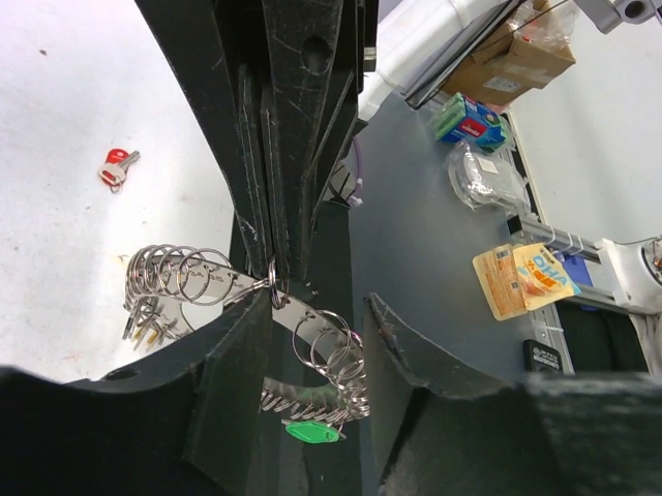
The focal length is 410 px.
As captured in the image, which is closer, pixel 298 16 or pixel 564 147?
pixel 298 16

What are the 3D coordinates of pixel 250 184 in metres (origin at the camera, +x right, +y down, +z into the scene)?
(-0.026, -0.023, 0.136)

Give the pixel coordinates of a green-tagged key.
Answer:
[310,431]

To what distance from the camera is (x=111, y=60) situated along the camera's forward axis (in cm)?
48.9

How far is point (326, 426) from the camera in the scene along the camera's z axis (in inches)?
8.80

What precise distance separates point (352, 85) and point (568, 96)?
2.698 m

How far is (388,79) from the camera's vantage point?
1.380ft

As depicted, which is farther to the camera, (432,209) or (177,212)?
(432,209)

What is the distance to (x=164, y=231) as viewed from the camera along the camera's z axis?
0.435m

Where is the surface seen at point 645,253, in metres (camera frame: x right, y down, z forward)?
(0.653, 0.002, 0.827)

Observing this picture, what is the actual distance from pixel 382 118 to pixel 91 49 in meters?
0.450

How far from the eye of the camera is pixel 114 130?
1.489 feet

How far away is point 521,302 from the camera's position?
1.959ft

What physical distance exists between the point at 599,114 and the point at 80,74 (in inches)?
97.49

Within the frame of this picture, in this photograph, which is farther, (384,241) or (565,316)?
(565,316)

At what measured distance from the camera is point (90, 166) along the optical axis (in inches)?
16.61

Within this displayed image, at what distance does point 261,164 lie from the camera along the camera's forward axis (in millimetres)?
132

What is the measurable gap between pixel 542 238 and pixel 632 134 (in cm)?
170.7
